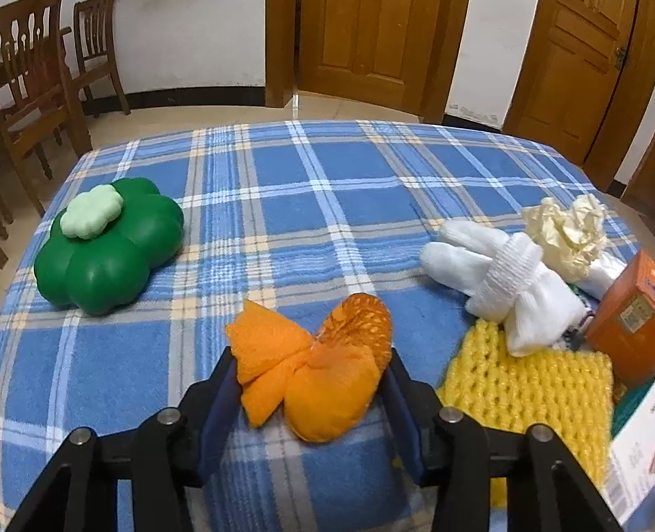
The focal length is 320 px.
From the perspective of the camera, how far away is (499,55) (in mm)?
1188

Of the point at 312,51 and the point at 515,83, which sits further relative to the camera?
the point at 312,51

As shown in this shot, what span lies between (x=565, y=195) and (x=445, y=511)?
0.32 meters

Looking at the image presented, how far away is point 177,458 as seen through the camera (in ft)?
0.20

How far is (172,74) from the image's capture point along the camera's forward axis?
151.1 cm

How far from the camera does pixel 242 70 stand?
1.50 metres

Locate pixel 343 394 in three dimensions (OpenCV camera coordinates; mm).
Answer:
(5, 41, 97)

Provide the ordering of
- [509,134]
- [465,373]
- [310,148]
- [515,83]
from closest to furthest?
[465,373] < [310,148] < [515,83] < [509,134]

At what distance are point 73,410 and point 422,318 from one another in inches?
6.72

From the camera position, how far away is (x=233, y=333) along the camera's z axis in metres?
0.12

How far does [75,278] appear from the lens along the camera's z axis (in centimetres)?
11.8

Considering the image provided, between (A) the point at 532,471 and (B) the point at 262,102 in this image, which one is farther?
(B) the point at 262,102

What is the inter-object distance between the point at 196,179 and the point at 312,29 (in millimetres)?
1886

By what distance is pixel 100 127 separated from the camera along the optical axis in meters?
1.53

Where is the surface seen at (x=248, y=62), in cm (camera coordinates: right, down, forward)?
(-42.2, -112.3, 146.1)

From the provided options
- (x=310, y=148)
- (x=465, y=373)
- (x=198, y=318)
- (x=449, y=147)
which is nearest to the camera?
(x=465, y=373)

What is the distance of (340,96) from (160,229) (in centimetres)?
197.6

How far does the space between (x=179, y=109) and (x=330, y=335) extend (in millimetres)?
2025

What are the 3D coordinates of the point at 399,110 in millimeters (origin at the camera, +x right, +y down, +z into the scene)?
(446, -948, 1757)

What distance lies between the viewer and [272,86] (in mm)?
1560

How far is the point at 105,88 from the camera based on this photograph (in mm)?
1518

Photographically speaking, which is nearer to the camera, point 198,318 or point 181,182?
point 198,318

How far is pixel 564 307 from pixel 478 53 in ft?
5.53
